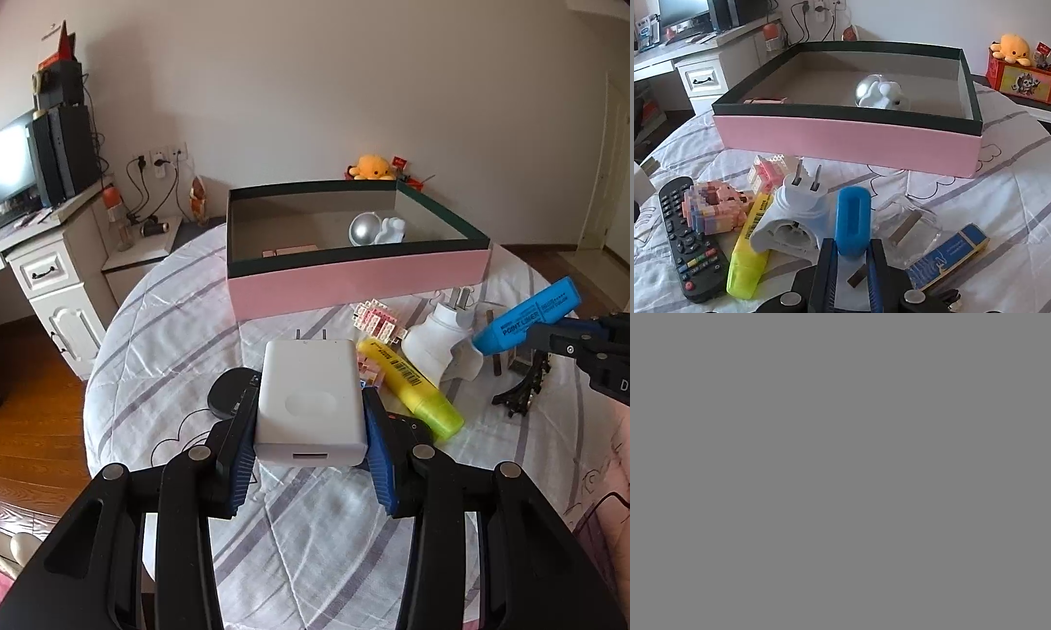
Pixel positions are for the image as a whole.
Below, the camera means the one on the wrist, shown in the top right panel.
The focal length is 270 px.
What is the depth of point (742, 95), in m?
0.31
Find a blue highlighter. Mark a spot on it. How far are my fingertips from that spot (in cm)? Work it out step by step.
Where the fingertips would meet: pixel (851, 254), depth ≈ 12.9 cm
Blue highlighter: pixel (852, 222), depth ≈ 11.5 cm
Forward = object depth - fingertip depth = 11.5 - 12.9 = -1.4 cm
Right of the fingertips ≈ 0.0 cm
Down from the fingertips ≈ -1.9 cm
Straight-line distance = √(forward² + right² + down²) = √((-1.4)² + 0.0² + (-1.9)²) = 2.4 cm
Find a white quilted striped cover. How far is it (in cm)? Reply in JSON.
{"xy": [1029, 186], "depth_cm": 21.1}
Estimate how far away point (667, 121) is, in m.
1.99
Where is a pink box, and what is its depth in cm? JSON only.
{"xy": [846, 139], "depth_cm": 24.1}
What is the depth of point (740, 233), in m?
0.19
